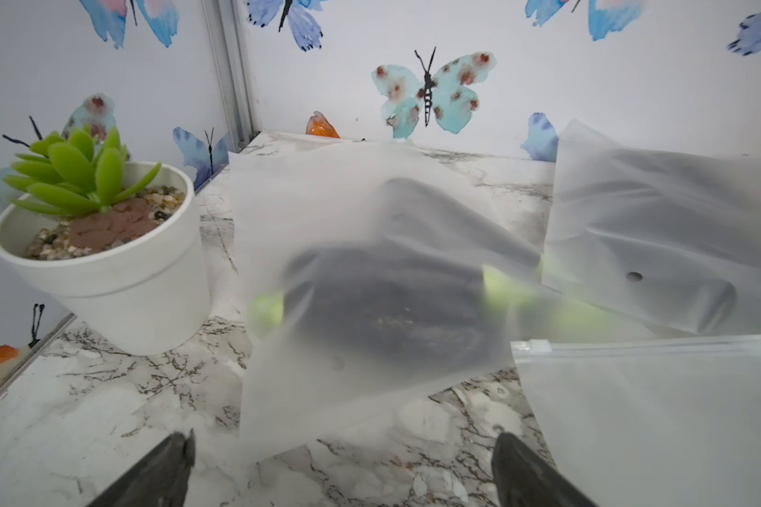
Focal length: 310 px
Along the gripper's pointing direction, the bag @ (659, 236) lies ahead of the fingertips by 15cm.
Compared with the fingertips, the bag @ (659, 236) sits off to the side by 23cm right.
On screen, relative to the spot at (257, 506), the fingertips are higher.
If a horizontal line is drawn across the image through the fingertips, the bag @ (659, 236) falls above it.
